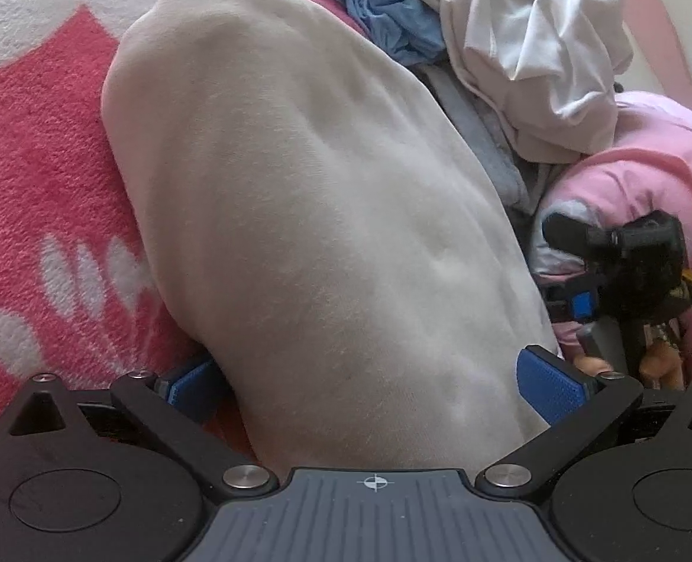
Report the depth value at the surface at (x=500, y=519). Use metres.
0.053 metres
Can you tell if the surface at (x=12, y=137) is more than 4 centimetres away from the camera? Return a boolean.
true
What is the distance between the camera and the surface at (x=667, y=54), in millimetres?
963 millimetres
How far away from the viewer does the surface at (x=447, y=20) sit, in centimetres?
37.6 centimetres
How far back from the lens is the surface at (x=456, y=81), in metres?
0.405 metres
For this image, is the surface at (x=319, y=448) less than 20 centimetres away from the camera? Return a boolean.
true
